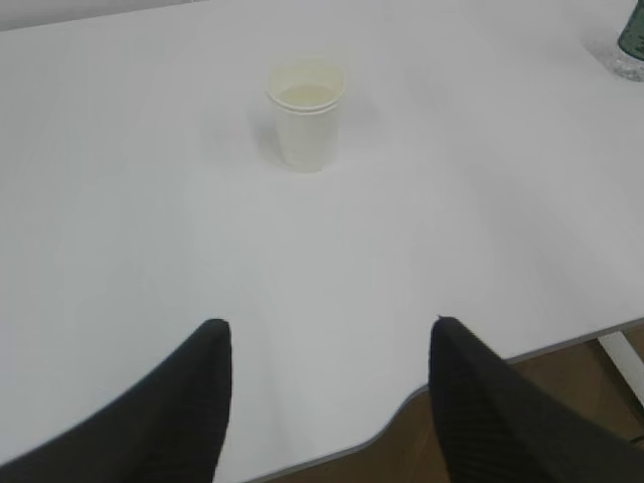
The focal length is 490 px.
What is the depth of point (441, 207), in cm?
43.9
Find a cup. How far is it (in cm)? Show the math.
Position in the image: (305, 91)
Endpoints: (305, 57), (305, 171)
Size in the image = 171 - 57 = 114 px
True size ≈ 10.1 cm
Distance = focal length * true size / size in the image = 490 * 10.1 / 114 = 43.4 cm
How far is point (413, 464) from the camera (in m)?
0.954
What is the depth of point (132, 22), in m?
0.629
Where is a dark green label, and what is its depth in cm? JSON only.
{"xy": [631, 39], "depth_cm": 53.1}
